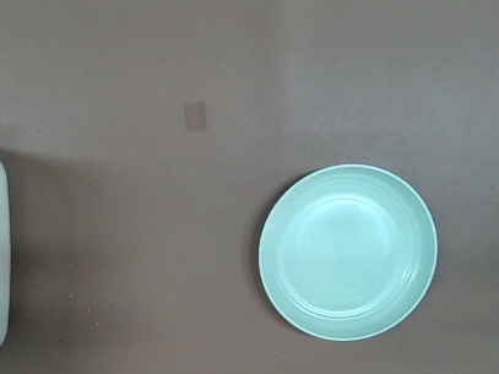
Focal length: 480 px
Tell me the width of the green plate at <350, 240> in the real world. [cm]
20.0 cm
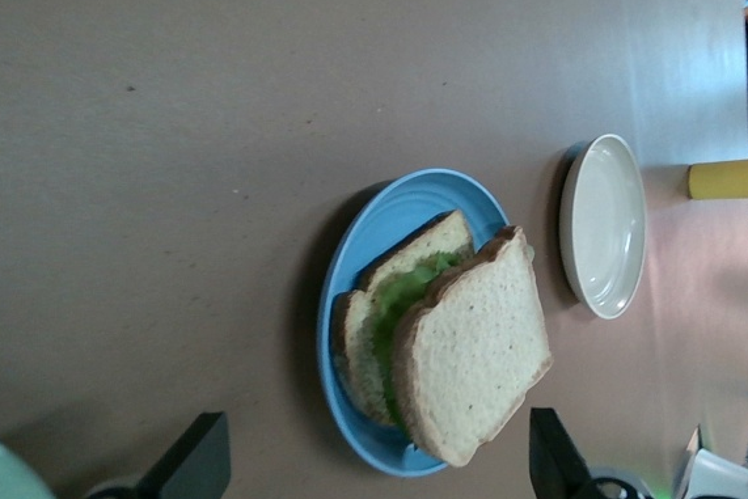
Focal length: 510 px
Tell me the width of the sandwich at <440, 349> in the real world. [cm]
15.3 cm
